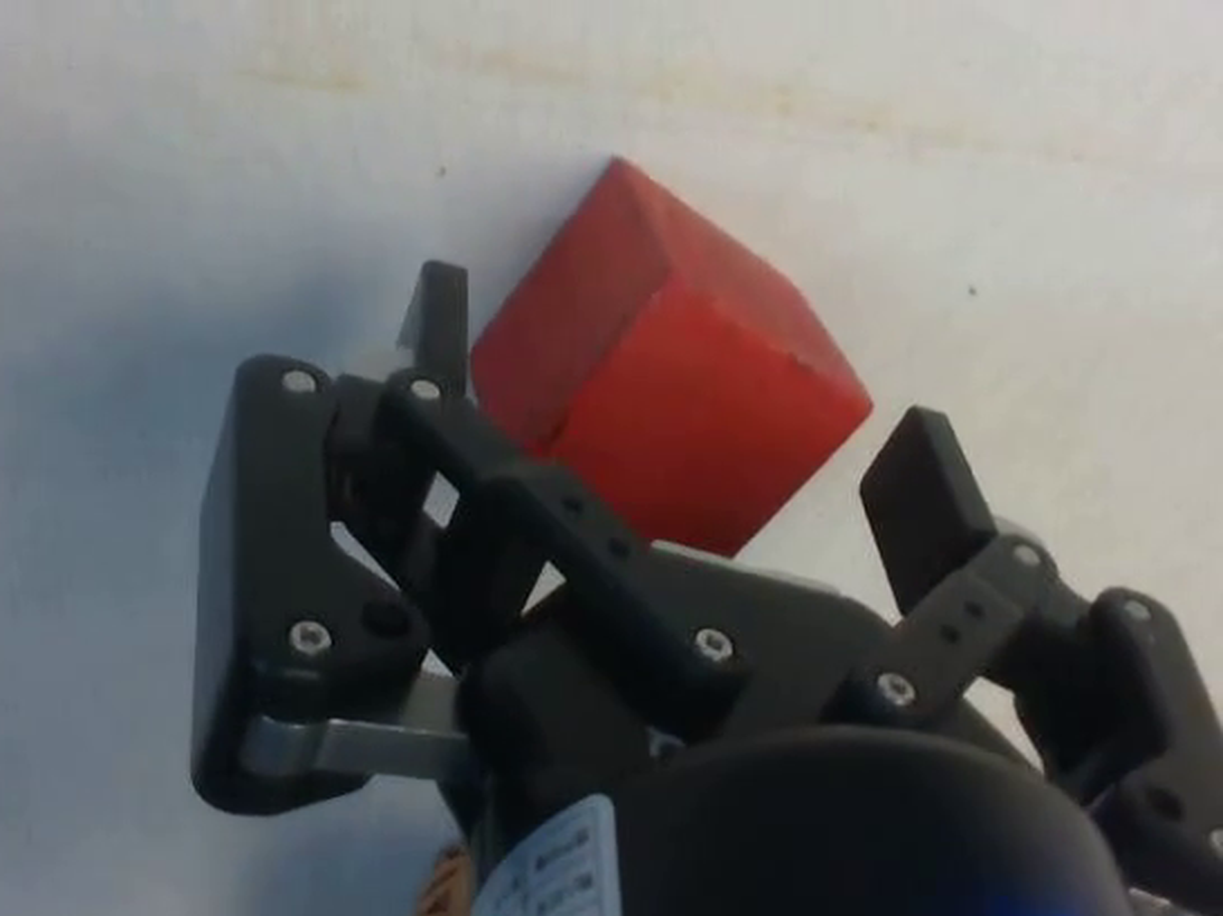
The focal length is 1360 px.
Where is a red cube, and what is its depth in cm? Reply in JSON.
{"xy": [652, 359], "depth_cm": 22.0}
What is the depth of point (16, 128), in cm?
23.3
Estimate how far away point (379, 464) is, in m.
0.18
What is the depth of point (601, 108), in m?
0.24
